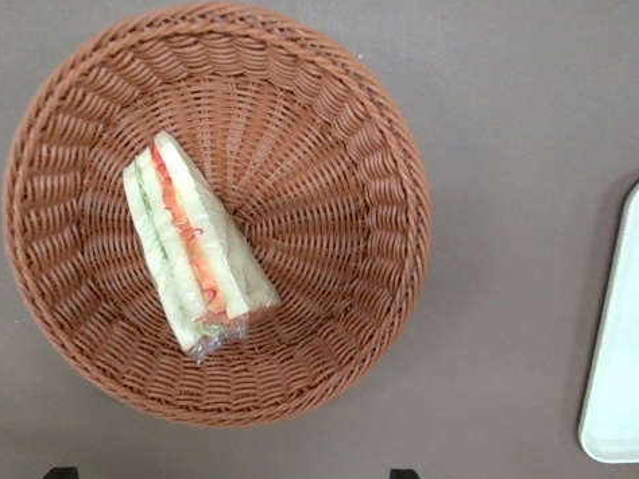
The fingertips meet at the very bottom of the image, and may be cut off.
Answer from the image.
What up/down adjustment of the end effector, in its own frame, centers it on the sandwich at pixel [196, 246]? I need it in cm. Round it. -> Up by 6 centimetres.
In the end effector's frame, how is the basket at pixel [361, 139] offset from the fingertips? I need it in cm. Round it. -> Right by 7 centimetres, up by 13 centimetres, forward by 22 centimetres.
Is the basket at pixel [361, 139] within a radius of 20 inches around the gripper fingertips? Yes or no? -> Yes.
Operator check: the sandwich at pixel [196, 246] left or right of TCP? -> Left.
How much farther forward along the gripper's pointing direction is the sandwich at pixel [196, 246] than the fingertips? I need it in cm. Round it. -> ~17 centimetres.
